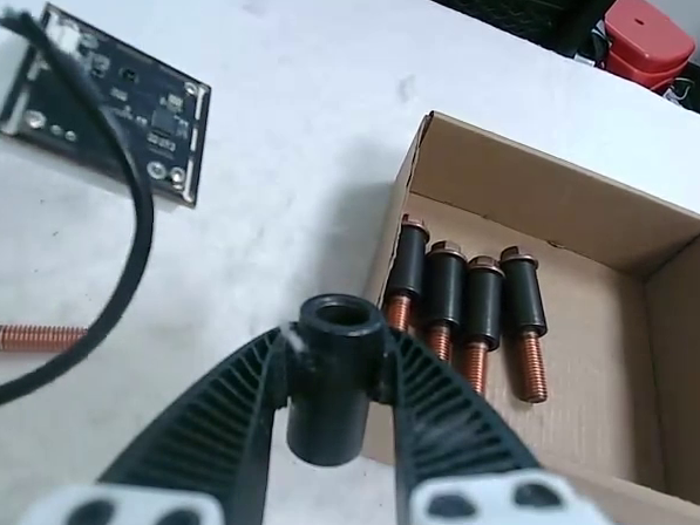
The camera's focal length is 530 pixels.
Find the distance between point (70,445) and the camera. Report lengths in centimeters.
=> 17.9
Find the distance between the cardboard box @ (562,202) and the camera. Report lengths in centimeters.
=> 26.1
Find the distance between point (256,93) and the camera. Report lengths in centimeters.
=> 29.6
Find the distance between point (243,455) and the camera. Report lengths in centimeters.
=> 8.8
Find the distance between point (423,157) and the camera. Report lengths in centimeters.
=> 26.0
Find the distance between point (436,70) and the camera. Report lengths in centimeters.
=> 35.0
